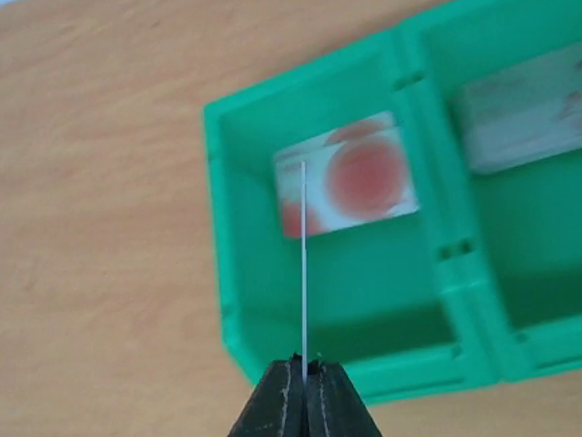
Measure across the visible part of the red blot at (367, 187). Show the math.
True size ≈ 4.9 cm
Opposite edges: (360, 141), (372, 219)
Size in pixels = √((372 − 360)² + (219 − 141)²) = 79 px
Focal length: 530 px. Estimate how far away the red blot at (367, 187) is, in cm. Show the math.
Distance from the camera = focal length × true size / size in pixels = 530 × 4.9 / 79 = 32.9 cm
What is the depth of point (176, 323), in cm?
37.0
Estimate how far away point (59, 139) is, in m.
0.481
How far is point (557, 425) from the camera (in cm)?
26.0
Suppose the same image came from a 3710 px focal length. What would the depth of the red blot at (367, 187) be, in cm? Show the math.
Distance from the camera = focal length × true size / size in pixels = 3710 × 4.9 / 79 = 230.1 cm
